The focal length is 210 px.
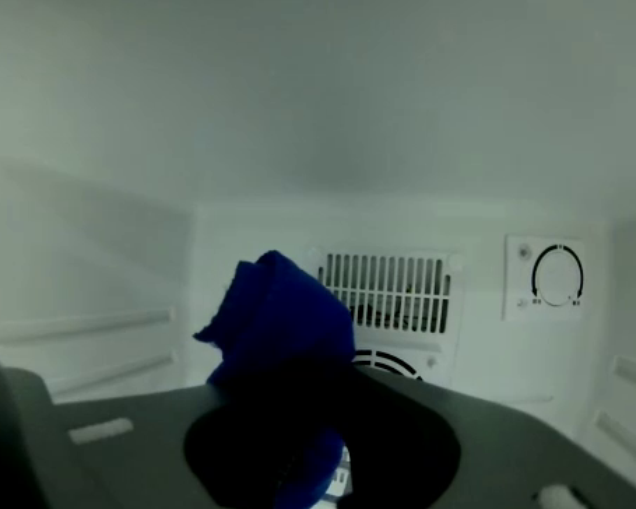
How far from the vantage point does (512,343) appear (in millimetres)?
96

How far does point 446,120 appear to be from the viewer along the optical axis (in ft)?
0.19

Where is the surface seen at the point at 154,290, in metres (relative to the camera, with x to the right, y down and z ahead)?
(-0.138, 0.029, 0.153)

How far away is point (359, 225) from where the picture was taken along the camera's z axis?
0.441ft

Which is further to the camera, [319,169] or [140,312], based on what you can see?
[140,312]

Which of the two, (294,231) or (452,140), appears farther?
(294,231)

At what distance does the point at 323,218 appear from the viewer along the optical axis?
0.468 ft

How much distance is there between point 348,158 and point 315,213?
55 millimetres

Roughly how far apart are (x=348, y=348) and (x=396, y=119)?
0.10 m

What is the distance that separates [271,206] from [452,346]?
15.5 cm

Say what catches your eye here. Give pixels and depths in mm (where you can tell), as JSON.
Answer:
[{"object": "vent grille", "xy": [386, 292], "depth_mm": 127}, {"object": "dial", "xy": [557, 277]}]

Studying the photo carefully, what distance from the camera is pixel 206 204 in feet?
0.56

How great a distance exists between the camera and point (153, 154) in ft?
0.29

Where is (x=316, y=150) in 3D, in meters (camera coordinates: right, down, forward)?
(-0.001, -0.047, 0.090)

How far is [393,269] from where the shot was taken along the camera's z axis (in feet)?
0.41

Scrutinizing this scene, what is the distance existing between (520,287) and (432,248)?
6.3 cm

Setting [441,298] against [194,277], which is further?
[194,277]

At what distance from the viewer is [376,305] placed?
129mm
